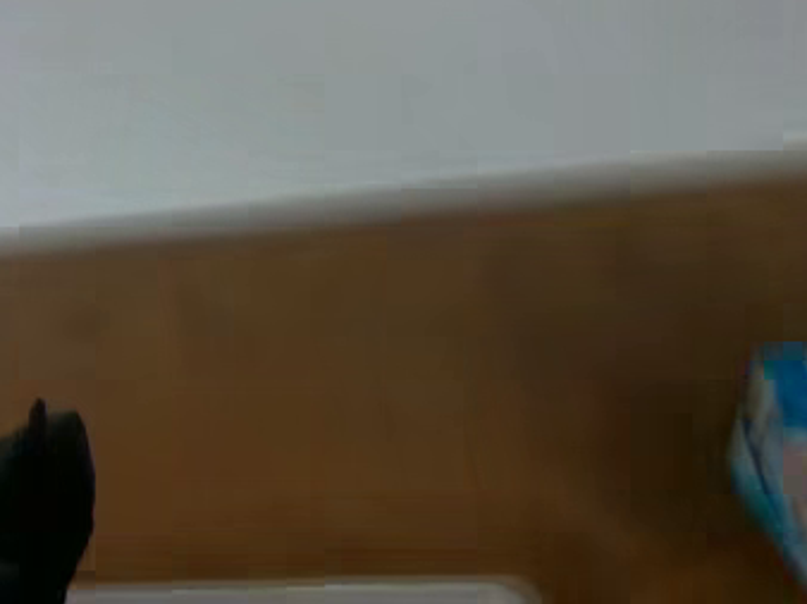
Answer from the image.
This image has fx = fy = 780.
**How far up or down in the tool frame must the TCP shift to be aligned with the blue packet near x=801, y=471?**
down by 20.2 cm

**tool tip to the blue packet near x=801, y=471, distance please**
33.0 cm

